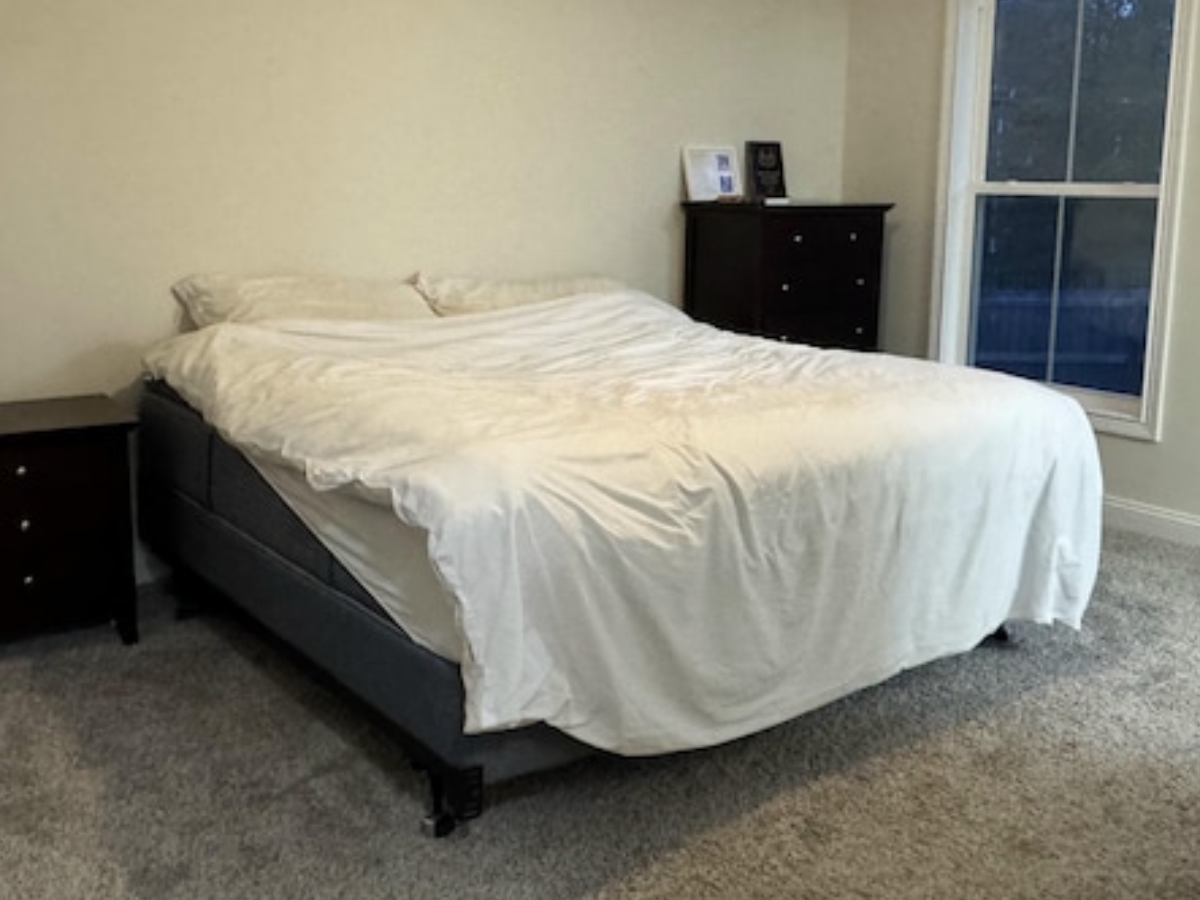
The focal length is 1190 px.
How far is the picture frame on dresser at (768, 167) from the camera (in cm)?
498.8
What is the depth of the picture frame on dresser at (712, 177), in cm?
485.9
